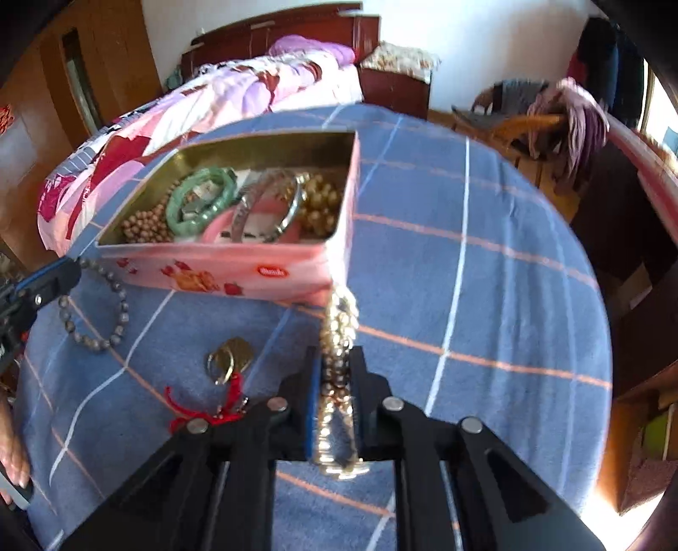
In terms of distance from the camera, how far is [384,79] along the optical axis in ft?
4.474

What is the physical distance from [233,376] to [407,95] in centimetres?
201.0

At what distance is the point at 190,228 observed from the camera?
0.182 metres

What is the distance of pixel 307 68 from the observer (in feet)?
3.120

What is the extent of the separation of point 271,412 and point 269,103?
990 millimetres

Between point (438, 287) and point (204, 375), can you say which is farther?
point (438, 287)

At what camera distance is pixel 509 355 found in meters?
0.118

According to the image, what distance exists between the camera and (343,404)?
0.364ft

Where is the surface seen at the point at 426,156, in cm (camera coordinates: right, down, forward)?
(10.0, -13.9, 23.3)

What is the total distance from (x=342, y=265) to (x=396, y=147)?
191 millimetres

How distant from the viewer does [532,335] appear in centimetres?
12.1

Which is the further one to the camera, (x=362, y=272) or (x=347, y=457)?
(x=362, y=272)

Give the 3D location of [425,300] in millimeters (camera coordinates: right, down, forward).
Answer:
(56, 7, 146)

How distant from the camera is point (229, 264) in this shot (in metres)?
0.129

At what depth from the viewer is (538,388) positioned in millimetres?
101

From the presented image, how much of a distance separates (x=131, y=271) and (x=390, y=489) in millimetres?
215

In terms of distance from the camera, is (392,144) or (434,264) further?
(392,144)
